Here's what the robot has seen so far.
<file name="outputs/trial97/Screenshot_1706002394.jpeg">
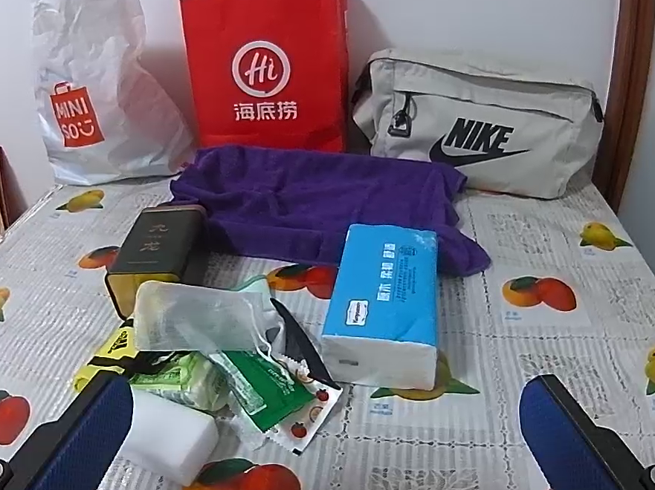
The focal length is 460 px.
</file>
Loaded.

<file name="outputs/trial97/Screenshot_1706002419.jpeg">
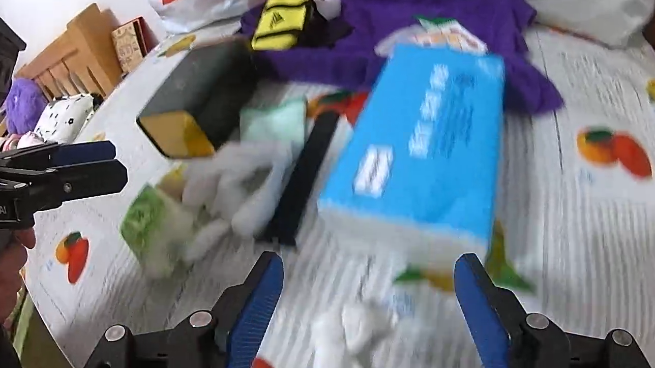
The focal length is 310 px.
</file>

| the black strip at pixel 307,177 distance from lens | 237 mm |
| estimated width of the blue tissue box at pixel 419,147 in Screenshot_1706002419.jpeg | 84 mm |
